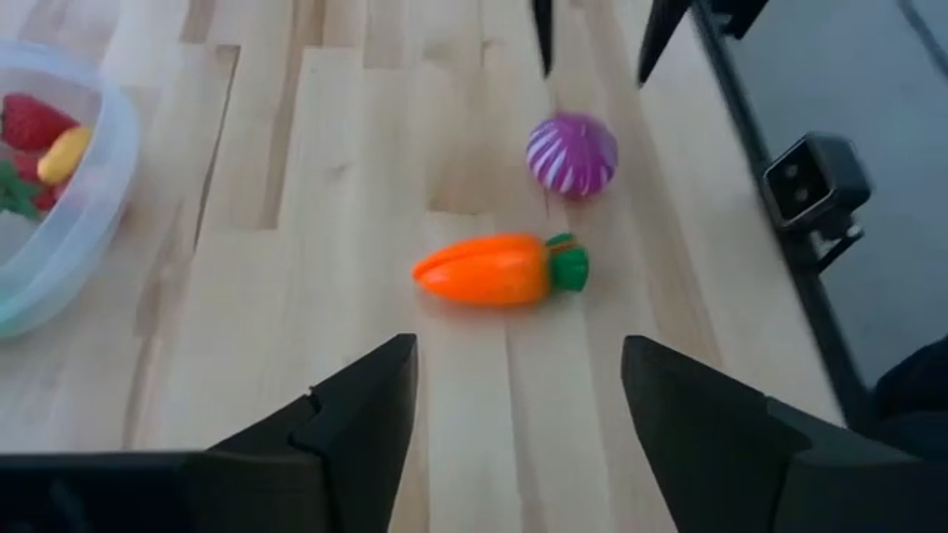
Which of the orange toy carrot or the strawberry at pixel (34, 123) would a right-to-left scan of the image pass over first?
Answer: the orange toy carrot
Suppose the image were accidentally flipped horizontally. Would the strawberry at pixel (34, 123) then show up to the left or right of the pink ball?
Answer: right
